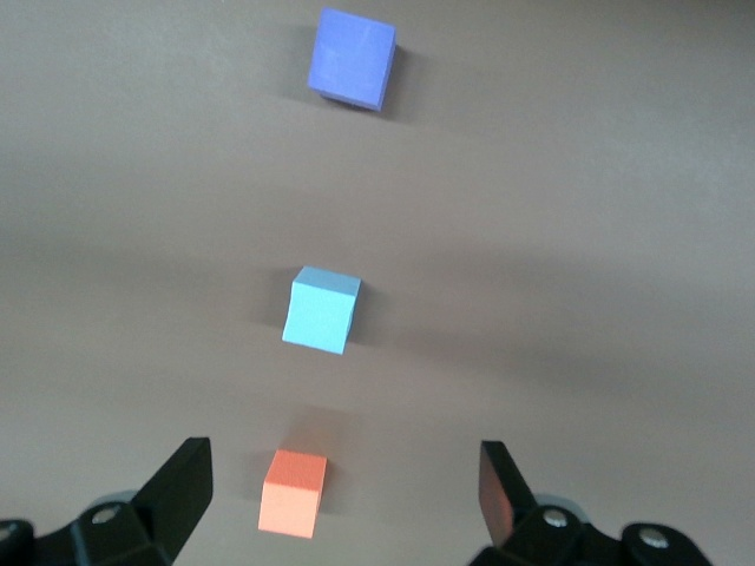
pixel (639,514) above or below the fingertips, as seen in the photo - Below.
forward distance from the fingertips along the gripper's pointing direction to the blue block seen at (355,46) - 0.225 metres.
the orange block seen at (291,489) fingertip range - 0.369 metres.
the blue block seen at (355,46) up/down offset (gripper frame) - Up 0.225 metres.
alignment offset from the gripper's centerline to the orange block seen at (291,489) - Left 0.081 metres and down 0.196 metres.
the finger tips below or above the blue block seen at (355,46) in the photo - Below.
